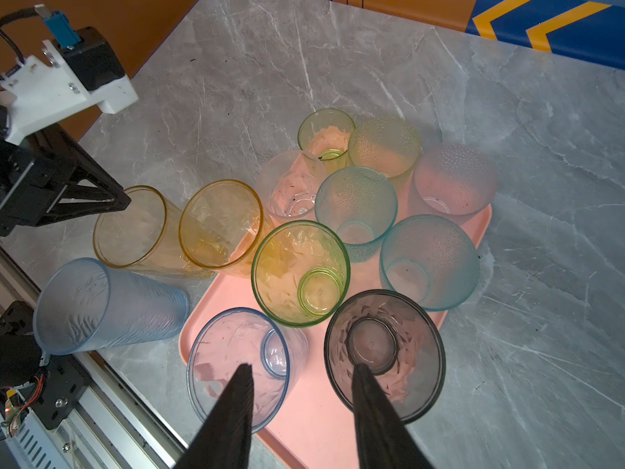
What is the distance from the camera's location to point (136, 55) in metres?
0.563

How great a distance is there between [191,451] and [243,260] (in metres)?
0.169

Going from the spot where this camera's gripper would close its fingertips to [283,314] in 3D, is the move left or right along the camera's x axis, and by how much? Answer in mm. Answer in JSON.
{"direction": "left", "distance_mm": 23}

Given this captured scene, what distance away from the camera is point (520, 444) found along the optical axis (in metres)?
0.275

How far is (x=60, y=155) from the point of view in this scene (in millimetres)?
193

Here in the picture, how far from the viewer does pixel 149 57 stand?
585 mm

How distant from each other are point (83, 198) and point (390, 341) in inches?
13.82

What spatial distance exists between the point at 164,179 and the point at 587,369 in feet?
2.003

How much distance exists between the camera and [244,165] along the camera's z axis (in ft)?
1.414

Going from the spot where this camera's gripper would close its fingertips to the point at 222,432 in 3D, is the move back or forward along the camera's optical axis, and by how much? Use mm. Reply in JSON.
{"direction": "back", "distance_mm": 30}

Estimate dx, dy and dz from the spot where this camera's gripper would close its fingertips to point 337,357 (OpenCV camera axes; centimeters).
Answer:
(2.1, 4.4, 11.9)

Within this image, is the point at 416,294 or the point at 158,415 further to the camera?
the point at 158,415

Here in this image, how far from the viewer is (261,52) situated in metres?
0.506

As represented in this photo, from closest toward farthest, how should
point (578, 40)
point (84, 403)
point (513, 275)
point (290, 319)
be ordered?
1. point (290, 319)
2. point (513, 275)
3. point (84, 403)
4. point (578, 40)

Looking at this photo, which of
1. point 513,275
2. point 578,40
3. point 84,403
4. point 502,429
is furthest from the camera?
point 578,40

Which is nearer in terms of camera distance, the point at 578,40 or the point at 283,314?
the point at 283,314

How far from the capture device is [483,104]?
0.398m

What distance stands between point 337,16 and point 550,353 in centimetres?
59.6

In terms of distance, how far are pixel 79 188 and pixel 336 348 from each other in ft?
0.865

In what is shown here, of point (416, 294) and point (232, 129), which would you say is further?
point (232, 129)

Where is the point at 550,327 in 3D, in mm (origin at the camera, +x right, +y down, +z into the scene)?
(265, 97, 301)

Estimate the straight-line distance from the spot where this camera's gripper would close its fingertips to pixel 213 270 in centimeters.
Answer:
15.8

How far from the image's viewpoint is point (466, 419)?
28.8 cm

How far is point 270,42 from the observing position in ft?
1.674

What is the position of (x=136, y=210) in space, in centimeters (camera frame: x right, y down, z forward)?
(-19.2, -2.4, 28.2)

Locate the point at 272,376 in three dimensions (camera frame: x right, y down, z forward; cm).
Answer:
(-5.0, 16.0, 32.2)

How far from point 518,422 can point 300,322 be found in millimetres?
263
